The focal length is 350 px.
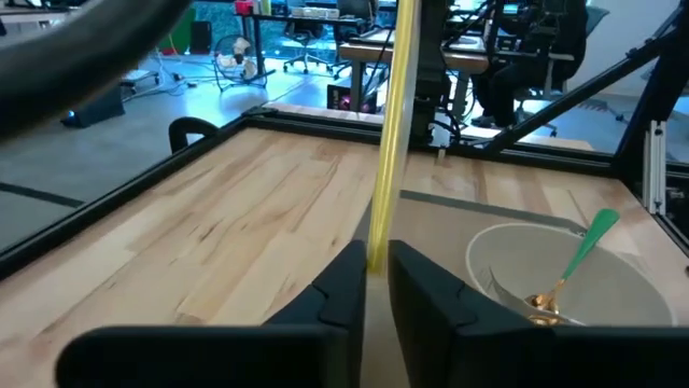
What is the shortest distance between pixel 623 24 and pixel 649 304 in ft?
14.324

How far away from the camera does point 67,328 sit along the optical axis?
1.003 feet

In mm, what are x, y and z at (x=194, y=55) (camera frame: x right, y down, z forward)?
(-2264, -2107, 5139)

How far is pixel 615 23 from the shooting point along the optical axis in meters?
3.399

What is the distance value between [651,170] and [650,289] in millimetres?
370

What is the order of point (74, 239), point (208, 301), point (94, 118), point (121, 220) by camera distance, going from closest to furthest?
point (208, 301), point (74, 239), point (121, 220), point (94, 118)

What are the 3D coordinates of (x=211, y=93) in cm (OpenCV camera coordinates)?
(-163.0, -125.6, 418.1)

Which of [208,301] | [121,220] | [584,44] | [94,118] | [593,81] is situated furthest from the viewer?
[94,118]

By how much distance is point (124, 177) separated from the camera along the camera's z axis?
235.8cm

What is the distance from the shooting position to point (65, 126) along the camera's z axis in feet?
10.220

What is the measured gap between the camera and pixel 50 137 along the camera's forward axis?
2.887 m

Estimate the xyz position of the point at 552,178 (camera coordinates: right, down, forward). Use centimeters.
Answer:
(36.0, -3.4, 60.6)

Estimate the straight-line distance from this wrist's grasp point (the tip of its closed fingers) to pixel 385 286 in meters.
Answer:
0.271

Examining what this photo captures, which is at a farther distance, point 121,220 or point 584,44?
point 584,44

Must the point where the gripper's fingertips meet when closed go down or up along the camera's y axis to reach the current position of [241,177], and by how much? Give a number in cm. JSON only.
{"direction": "up", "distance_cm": 5.2}

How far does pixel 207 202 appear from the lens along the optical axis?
0.496 meters

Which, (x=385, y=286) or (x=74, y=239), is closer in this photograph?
(x=385, y=286)

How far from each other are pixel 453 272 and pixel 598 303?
13.4 centimetres

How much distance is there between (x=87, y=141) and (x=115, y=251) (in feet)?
10.297

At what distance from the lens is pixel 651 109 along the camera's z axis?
0.550 metres

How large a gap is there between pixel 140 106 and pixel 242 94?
1104 mm

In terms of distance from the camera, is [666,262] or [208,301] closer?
[208,301]

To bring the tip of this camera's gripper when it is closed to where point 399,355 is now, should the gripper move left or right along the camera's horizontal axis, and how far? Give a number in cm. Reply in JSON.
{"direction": "right", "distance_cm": 3.5}

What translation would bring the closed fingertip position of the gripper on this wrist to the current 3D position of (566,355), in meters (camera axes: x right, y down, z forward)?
(0.013, -0.003, -0.074)

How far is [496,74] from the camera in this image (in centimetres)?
268.3

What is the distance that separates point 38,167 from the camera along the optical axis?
2.435 m

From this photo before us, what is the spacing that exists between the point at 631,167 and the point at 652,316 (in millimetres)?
442
